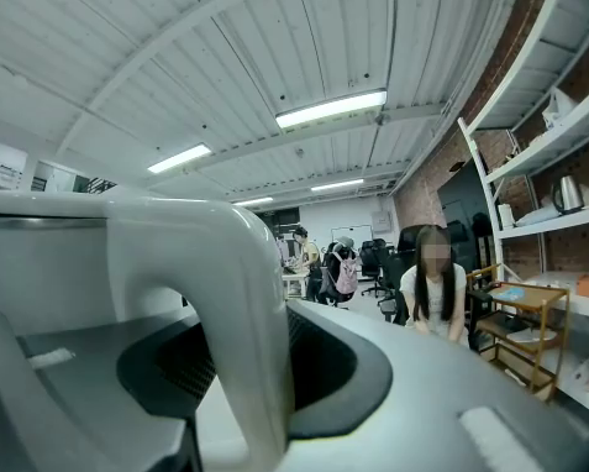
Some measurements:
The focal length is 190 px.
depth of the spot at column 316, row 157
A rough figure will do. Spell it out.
three hundred fifty centimetres
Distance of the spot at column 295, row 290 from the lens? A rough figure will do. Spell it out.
three hundred sixty-eight centimetres
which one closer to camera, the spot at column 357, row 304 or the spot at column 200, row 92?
the spot at column 200, row 92
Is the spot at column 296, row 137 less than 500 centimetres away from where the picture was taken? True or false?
true
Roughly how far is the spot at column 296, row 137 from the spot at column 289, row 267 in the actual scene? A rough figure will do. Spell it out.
one hundred ninety-four centimetres
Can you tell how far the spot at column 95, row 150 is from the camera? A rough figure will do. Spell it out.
one hundred eighty-eight centimetres
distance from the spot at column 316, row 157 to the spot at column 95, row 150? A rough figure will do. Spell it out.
four hundred ten centimetres
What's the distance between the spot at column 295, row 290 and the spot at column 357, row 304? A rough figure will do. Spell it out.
one hundred eighteen centimetres
